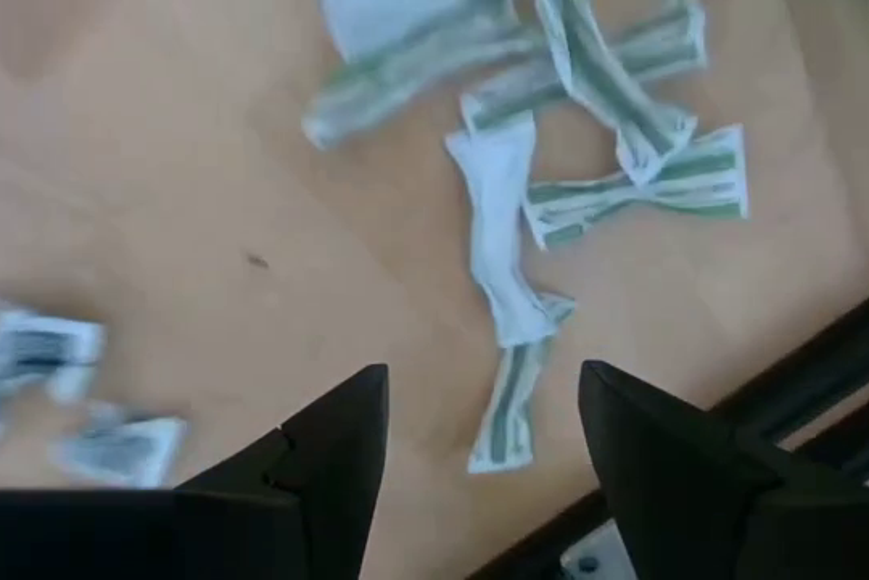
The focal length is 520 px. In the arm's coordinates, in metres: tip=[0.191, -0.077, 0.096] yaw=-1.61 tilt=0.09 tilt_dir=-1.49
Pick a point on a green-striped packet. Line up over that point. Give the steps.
Green-striped packet: at (699, 187)
Where the gripper would land: (439, 249)
Offset right in the image ≈ 0.105 m
Offset up in the image ≈ 0.023 m
Image right, in the arm's axes = (cos(yaw), sin(yaw)) = (cos(-1.61), sin(-1.61)) = (-0.039, -0.999)
Image up, in the arm's axes = (-sin(yaw), cos(yaw)) = (0.999, -0.039)
Move = offset right * image right + offset up * image up = 0.105 * (-0.039, -0.999) + 0.023 * (0.999, -0.039) = (0.019, -0.106) m
Target = tip + move = (0.191, -0.077) + (0.019, -0.106) = (0.210, -0.183) m
Distance to move = sqrt(0.019^2 + (-0.106)^2) = 0.108 m
Lined up to begin with (within 0.02 m)? 0.108 >= 0.02, so no
